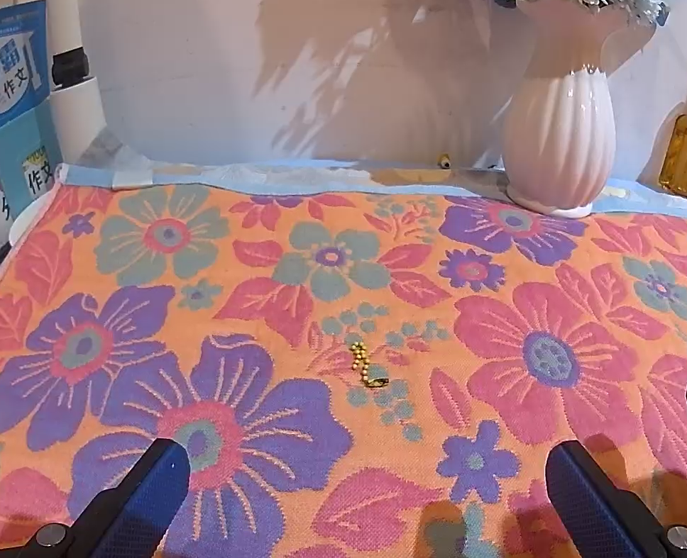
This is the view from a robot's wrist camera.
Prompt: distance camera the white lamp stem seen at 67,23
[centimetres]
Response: 26.0

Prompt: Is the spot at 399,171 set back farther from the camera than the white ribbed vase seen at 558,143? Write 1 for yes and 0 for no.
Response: 1

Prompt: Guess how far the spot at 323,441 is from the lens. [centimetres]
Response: 15.5

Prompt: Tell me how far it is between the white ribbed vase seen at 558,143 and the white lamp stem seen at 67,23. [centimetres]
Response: 39.3

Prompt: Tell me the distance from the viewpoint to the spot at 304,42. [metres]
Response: 0.342

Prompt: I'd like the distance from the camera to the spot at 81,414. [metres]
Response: 0.161

